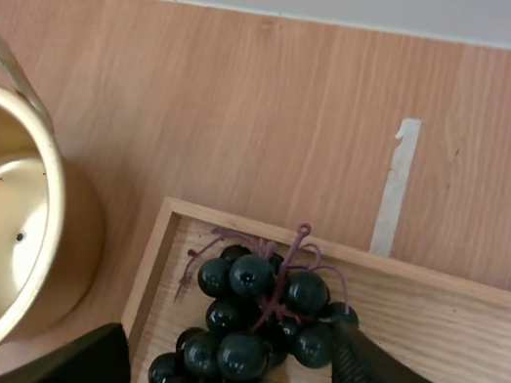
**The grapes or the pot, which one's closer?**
grapes

